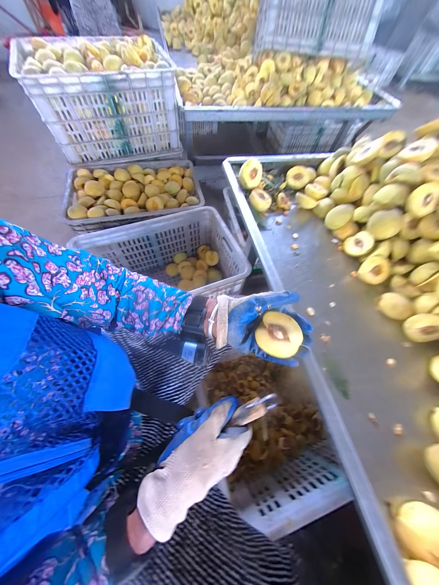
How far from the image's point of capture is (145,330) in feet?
0.987

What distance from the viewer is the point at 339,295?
1.464 feet

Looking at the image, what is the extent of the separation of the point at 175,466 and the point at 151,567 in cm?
18.3

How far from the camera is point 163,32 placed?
1410mm

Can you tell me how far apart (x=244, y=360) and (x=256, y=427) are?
0.203m

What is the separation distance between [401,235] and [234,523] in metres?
0.673

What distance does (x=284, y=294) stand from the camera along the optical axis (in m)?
0.278

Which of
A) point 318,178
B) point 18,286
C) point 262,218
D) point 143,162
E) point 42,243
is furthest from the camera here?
point 143,162

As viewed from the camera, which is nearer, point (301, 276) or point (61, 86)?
point (301, 276)

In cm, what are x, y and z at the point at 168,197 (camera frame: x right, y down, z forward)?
(-21.2, -39.1, 77.8)

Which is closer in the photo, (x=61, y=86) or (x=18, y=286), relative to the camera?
(x=18, y=286)

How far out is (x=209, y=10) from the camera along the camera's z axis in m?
1.637

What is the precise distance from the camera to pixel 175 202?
2.537ft

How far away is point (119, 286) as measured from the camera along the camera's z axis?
0.904 ft

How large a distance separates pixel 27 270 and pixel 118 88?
3.017 feet

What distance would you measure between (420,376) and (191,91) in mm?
1324

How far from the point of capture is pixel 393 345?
0.398m

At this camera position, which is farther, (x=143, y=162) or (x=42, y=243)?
(x=143, y=162)

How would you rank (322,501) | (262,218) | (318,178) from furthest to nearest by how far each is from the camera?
(318,178)
(262,218)
(322,501)

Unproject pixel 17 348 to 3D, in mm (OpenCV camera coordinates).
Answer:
(-151, 42, 141)

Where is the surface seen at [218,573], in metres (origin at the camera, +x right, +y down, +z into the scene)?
(-0.001, 0.363, 0.243)

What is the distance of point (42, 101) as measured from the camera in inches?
25.93

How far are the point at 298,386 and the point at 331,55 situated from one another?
1.546 metres
